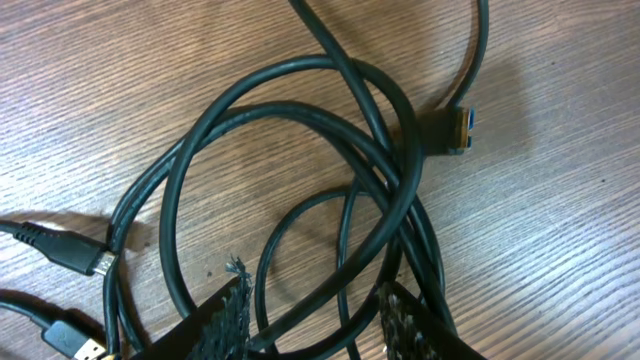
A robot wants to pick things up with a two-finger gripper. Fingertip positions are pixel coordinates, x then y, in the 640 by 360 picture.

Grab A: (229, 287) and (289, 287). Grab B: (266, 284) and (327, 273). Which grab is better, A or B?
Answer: A

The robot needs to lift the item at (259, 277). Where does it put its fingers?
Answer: [[220, 284], [302, 280]]

